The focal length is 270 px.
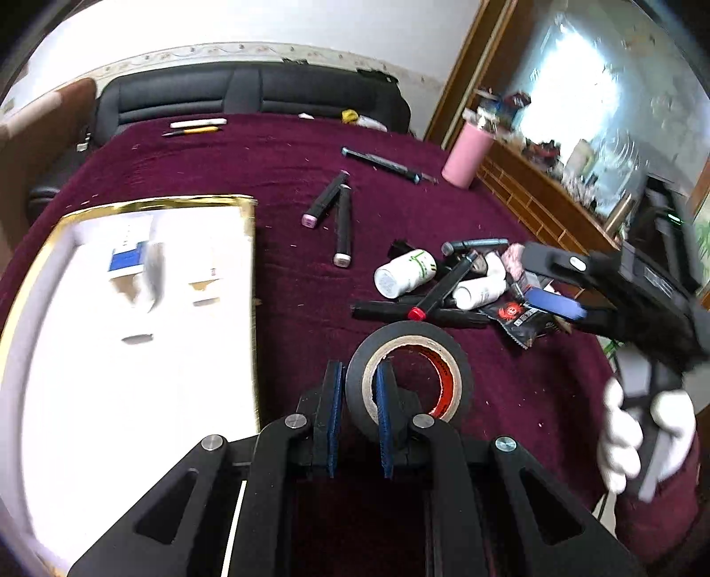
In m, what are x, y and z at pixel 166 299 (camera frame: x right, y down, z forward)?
(-0.150, -0.001, 0.178)

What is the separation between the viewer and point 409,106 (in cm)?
144.8

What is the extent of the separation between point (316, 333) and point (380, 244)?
0.14 metres

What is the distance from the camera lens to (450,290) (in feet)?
0.81

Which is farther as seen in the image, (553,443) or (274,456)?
(553,443)

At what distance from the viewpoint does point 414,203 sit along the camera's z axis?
39.1 centimetres

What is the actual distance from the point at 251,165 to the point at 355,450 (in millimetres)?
383

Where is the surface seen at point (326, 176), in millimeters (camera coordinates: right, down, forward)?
(-44, -183, 371)

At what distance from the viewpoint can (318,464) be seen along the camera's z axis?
65 millimetres

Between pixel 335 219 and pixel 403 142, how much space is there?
46.1 centimetres

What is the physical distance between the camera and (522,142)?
91.3 centimetres

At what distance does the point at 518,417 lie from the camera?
0.20m

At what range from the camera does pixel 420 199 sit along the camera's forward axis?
1.340 ft

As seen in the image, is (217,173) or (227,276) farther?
(217,173)

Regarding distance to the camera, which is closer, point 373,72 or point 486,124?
point 486,124

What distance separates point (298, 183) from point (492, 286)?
27.7 cm

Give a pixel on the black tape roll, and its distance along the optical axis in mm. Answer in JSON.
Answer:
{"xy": [410, 377], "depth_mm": 202}

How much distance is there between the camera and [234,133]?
16.17 inches

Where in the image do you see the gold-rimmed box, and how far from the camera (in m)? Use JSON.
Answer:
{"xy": [132, 204], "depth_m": 0.185}
